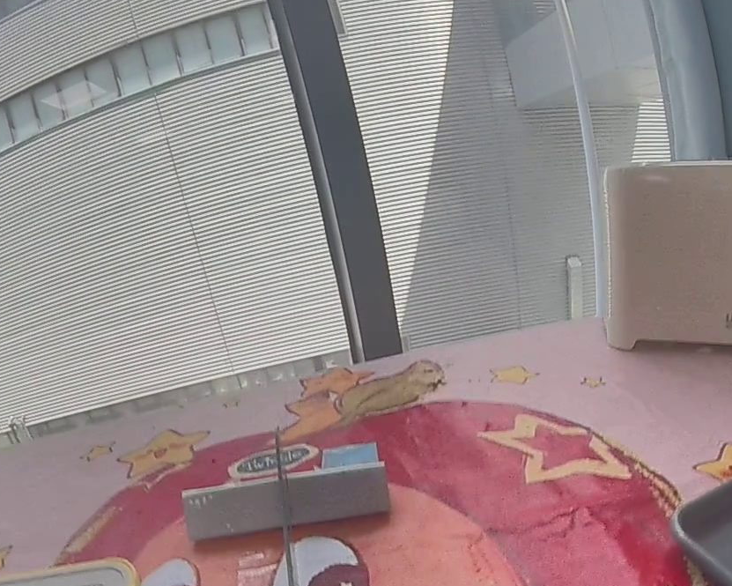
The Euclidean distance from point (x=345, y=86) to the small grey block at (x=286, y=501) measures 62.2 cm.
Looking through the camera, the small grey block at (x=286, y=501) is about 22.3 cm away.
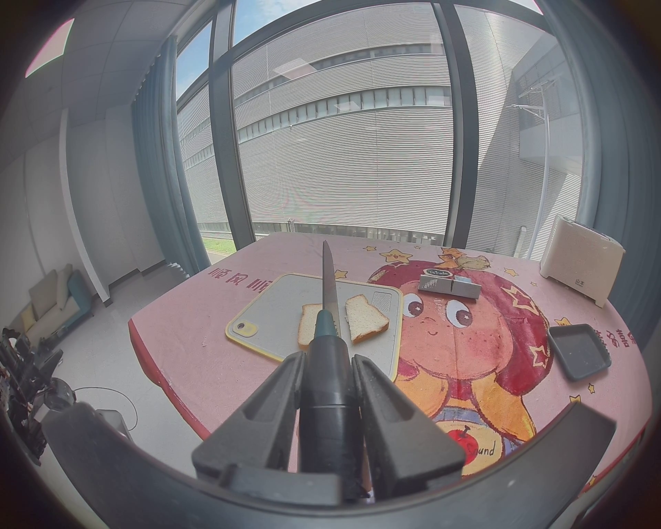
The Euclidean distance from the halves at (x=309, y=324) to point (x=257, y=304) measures 12.3 cm.
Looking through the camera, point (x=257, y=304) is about 30.8 cm away.
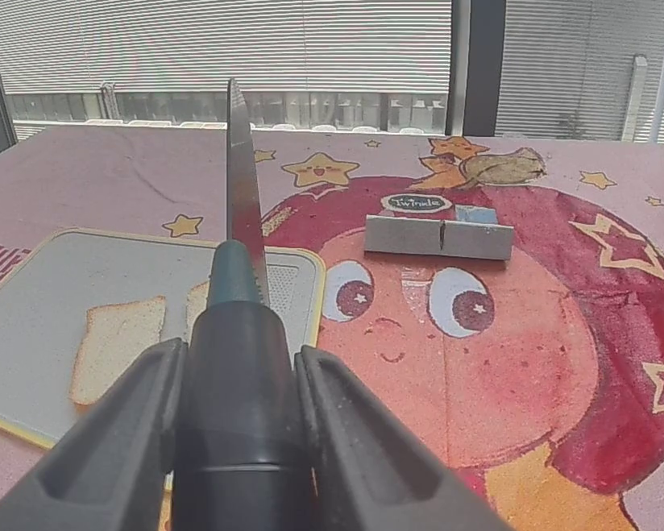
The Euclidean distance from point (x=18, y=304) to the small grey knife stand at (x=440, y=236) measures 32.9 cm.
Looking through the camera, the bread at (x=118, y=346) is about 24.2 cm away.
